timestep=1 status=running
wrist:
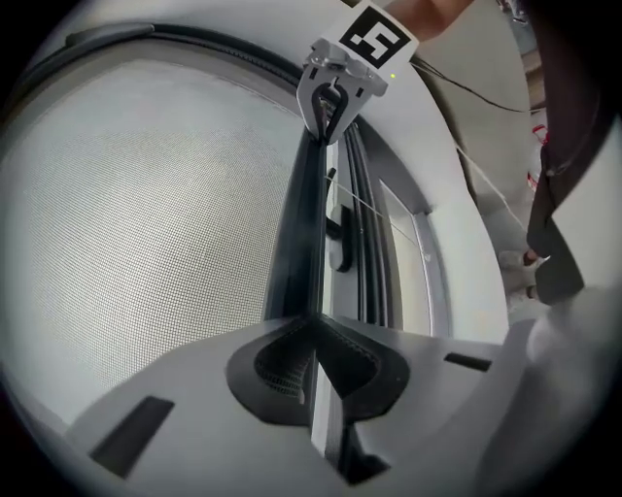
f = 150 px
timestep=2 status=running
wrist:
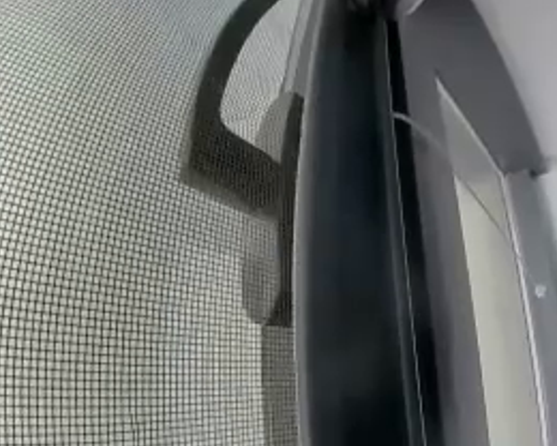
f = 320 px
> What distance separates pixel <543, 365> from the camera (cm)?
about 46.5 cm
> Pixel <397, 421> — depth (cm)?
about 9.2 cm
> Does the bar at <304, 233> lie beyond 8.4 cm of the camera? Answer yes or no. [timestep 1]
yes
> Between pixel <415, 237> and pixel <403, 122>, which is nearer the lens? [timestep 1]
pixel <403, 122>
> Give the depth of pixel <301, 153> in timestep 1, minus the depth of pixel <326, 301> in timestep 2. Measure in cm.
3.2 cm
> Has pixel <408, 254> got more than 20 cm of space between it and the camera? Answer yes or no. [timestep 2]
no
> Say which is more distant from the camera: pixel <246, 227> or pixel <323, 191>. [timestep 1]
pixel <246, 227>
